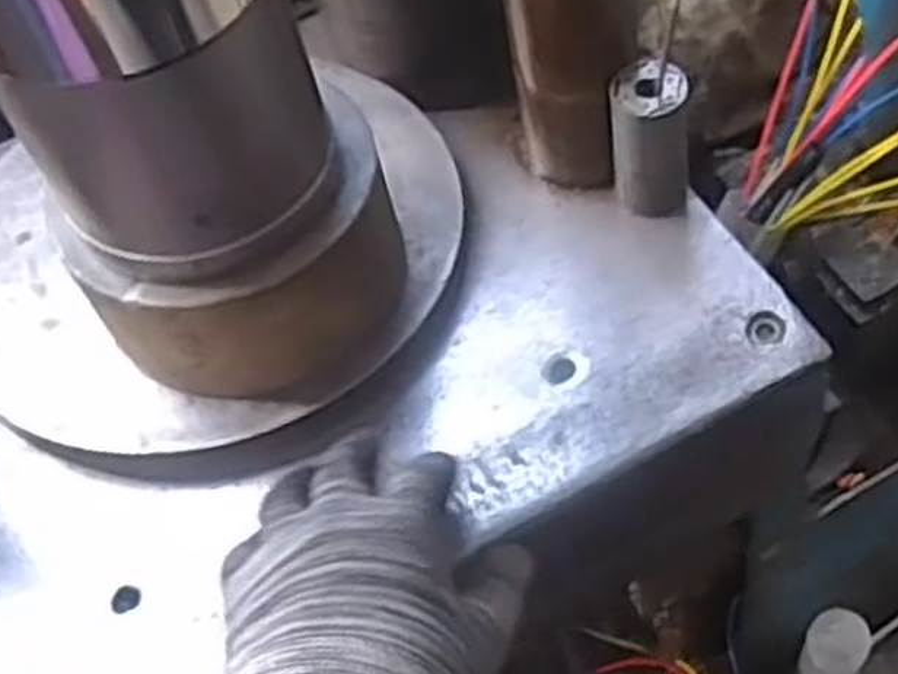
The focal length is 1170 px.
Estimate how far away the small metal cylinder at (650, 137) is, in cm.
59.4
